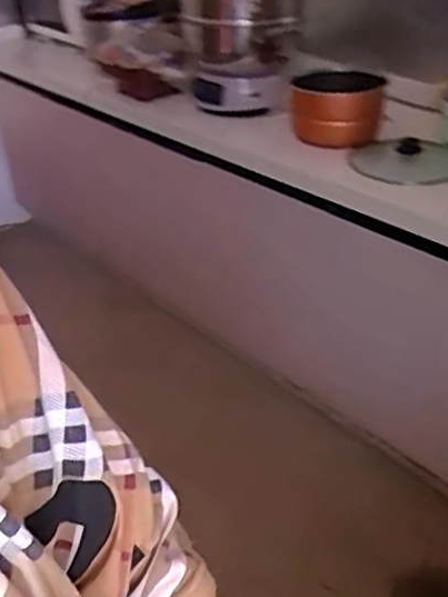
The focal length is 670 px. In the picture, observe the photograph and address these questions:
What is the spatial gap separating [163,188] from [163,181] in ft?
0.066

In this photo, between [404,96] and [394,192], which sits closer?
[394,192]

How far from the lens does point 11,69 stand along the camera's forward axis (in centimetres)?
236.8

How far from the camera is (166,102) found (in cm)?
183.6

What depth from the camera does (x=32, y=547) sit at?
23.7 cm

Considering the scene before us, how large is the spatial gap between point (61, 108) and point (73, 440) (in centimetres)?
207.6

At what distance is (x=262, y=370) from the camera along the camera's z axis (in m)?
2.015

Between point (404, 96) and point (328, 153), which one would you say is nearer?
point (328, 153)

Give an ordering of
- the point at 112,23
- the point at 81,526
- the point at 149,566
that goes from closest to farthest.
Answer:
the point at 81,526 < the point at 149,566 < the point at 112,23

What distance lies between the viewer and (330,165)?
1455 mm

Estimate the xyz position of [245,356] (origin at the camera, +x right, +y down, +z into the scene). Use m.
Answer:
(0.065, 0.177, 2.046)

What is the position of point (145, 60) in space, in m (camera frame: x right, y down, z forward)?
(-0.202, -0.611, 1.735)

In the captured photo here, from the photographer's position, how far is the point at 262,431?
1931mm

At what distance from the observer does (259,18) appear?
1549 mm

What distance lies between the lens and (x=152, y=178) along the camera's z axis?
6.833 feet

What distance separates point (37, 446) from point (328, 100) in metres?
1.372

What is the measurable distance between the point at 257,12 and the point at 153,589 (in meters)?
1.430

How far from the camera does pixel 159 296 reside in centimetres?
226.8

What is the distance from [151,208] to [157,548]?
182.6cm

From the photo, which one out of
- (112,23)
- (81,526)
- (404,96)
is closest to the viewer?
(81,526)

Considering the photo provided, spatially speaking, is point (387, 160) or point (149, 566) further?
point (387, 160)

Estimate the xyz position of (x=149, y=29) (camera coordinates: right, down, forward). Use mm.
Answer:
(-208, -757, 1902)

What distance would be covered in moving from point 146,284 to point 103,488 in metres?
1.970
